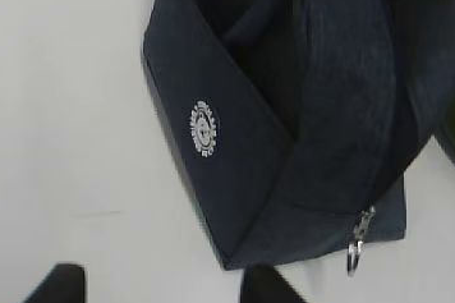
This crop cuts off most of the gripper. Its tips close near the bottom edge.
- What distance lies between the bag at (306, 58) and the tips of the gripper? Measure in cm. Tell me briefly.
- Distance is 17 cm.
